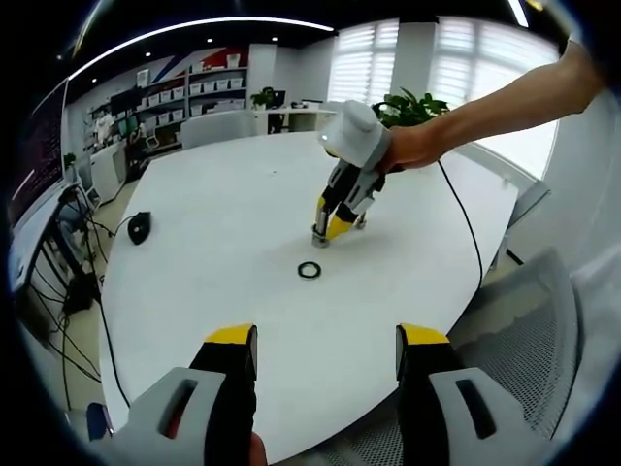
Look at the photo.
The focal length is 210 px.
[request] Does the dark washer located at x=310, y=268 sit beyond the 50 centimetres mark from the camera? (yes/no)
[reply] no
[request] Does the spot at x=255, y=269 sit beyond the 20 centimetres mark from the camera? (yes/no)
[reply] yes
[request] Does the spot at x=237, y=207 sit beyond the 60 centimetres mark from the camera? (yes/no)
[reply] no
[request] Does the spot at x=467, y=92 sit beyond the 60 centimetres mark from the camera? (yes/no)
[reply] yes
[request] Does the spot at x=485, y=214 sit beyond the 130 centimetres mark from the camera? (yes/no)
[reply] no
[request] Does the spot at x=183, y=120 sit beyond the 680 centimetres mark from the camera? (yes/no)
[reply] no
